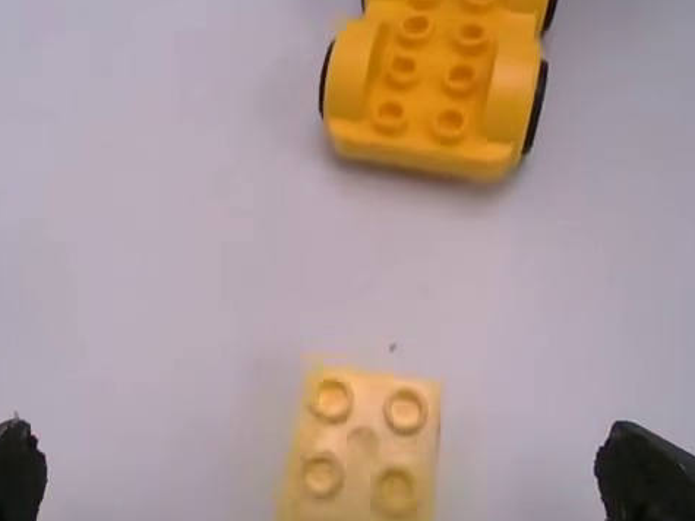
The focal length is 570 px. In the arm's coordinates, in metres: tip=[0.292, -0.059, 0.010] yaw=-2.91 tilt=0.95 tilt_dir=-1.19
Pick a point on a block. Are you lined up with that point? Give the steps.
Block: at (360, 474)
Where the gripper would land, going straight down: (343, 472)
Error right in the image ≈ 0.003 m
Error up in the image ≈ 0.000 m
Image right, in the arm's axes = (cos(yaw), sin(yaw)) = (cos(-2.91), sin(-2.91)) = (-0.973, -0.230)
Image up, in the arm's axes = (-sin(yaw), cos(yaw)) = (0.230, -0.973)
Move = error right × image right + error up × image up = 0.003 × (-0.973, -0.230) + 0.000 × (0.230, -0.973) = (-0.003, -0.001) m
Goal = tip + move = (0.292, -0.059) + (-0.003, -0.001) = (0.289, -0.060) m
Distance to move = √((-0.003)² + (-0.001)²) = 0.003 m
Lined up (within 0.02 m)? 0.003 < 0.02, so yes
